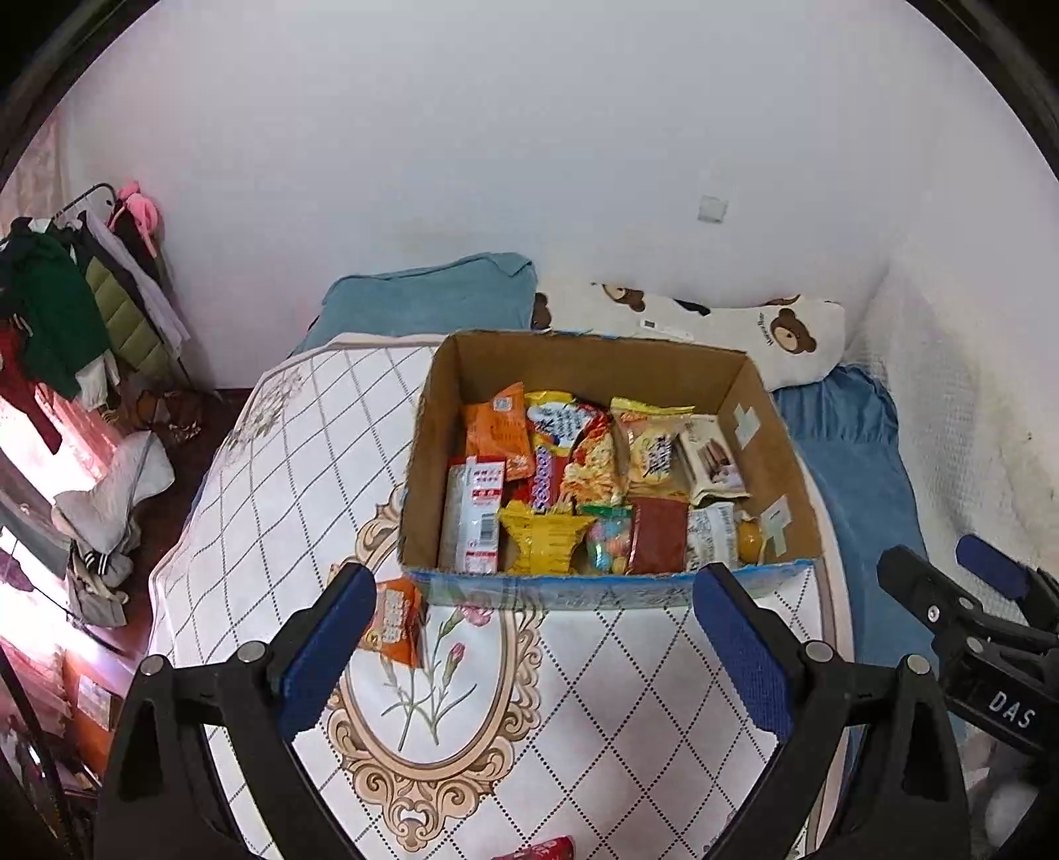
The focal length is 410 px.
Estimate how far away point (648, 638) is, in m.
0.335
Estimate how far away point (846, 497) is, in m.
0.818
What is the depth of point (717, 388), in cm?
45.9
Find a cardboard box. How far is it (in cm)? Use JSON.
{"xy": [472, 365], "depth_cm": 44.5}
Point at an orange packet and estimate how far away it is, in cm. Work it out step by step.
Pixel: (498, 431)
Endpoints: (466, 438), (527, 430)
Size in pixels = √((527 − 466)² + (438 − 430)²) = 62 px
Real size ≈ 6.3 cm
Distance from the camera = focal length × real size / size in pixels = 410 × 6.3 / 62 = 41.7 cm
